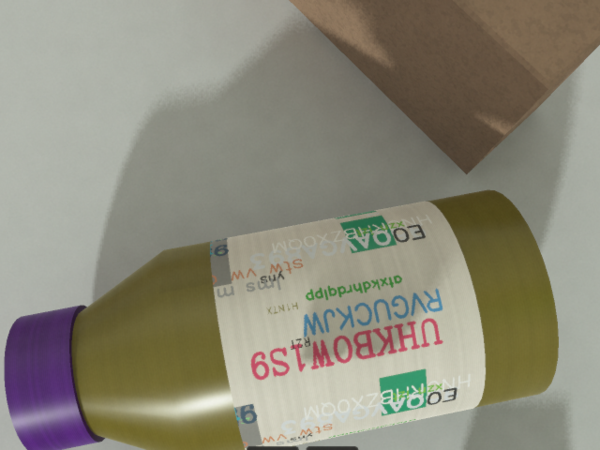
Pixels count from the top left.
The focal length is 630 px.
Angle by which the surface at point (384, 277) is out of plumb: 77 deg
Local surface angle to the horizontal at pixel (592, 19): 0 deg
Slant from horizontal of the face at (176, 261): 51 deg
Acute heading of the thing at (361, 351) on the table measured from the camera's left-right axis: 11 deg
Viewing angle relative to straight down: 13 deg
